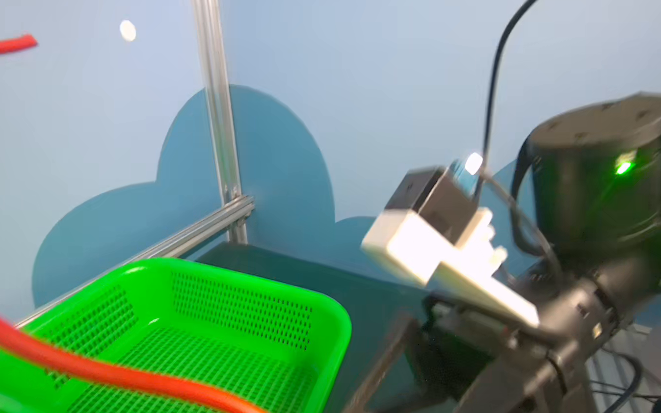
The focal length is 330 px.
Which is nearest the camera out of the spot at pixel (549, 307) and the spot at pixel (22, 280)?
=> spot at pixel (549, 307)
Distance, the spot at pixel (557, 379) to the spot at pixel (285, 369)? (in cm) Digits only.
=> 37.4
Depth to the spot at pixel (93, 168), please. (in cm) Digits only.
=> 51.1
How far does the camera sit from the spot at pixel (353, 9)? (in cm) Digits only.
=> 56.7
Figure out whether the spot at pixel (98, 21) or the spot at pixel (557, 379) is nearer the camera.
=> spot at pixel (557, 379)
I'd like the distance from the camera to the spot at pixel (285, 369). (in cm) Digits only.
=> 44.3
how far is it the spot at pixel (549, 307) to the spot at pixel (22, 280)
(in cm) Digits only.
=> 60.0
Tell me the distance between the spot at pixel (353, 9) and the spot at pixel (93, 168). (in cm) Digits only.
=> 46.7
